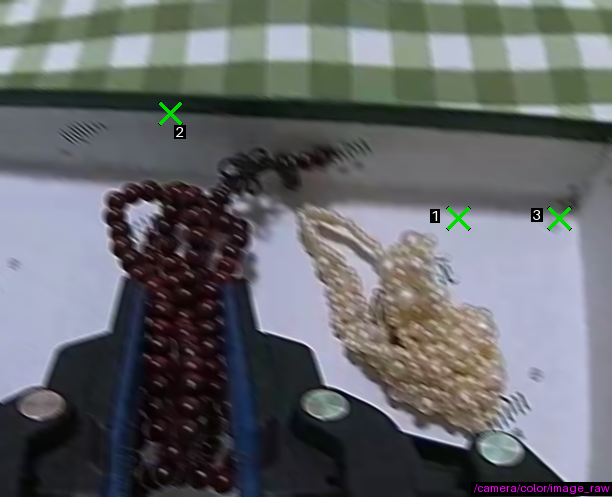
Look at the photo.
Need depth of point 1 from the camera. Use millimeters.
159

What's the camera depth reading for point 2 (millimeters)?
141

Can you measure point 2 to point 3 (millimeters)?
116

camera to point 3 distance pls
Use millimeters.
159

